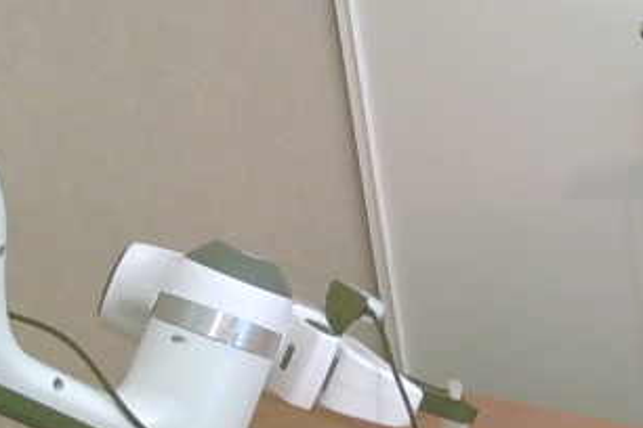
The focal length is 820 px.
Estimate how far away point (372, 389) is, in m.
0.661
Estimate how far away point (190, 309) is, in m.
0.578
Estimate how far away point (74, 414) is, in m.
0.523
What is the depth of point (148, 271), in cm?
63.0
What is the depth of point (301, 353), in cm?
66.7
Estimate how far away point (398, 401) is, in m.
0.668
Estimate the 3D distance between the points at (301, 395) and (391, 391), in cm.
7.2
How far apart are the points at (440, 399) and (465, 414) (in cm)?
3.5
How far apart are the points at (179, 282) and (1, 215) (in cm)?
14.1
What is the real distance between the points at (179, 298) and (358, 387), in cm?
16.0
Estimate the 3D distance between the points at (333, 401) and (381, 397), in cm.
3.9
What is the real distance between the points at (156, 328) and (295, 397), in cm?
12.6
